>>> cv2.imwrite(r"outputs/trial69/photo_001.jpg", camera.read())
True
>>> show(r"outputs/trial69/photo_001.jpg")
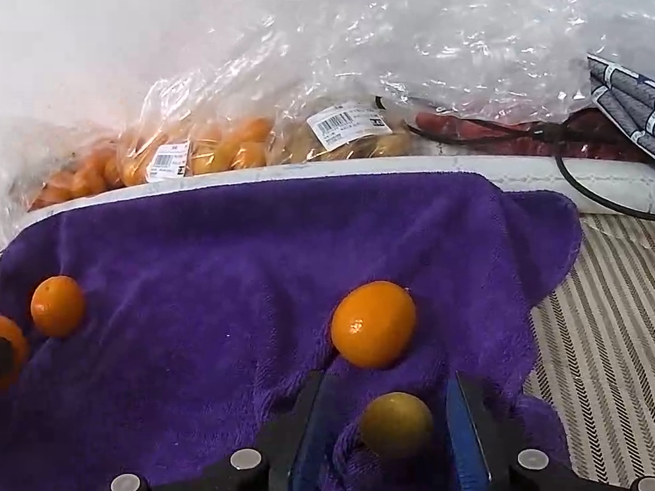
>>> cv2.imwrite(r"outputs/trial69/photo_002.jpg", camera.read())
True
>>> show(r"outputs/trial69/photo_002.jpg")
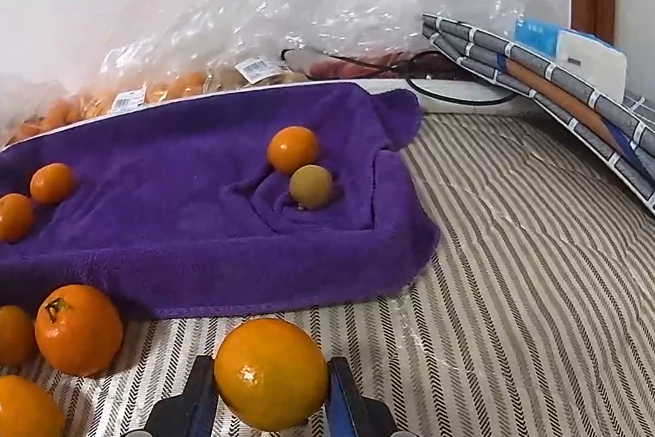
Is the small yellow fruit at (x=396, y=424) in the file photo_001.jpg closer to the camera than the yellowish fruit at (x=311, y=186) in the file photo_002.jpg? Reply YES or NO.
YES
